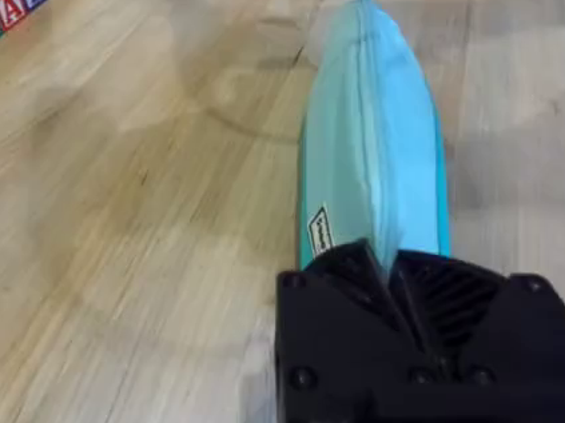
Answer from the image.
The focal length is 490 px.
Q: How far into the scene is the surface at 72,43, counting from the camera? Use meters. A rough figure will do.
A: 0.38 m
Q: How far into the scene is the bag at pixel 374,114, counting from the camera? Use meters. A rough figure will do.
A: 0.22 m
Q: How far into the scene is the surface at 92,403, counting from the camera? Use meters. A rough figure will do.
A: 0.23 m
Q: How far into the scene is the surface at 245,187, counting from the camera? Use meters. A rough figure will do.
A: 0.31 m
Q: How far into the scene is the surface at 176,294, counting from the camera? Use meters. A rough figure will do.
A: 0.27 m
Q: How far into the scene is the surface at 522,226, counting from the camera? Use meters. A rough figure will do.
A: 0.32 m
